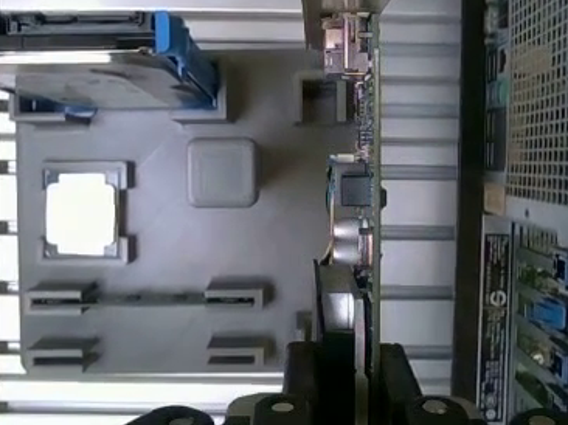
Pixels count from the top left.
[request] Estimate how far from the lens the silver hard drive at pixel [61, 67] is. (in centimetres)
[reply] 25.3
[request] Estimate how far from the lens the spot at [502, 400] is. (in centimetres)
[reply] 38.5
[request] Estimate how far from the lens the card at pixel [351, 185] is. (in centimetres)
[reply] 16.8
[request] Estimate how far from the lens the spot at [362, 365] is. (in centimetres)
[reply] 15.5
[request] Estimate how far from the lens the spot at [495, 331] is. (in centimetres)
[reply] 38.3
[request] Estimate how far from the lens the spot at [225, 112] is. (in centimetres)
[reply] 34.8
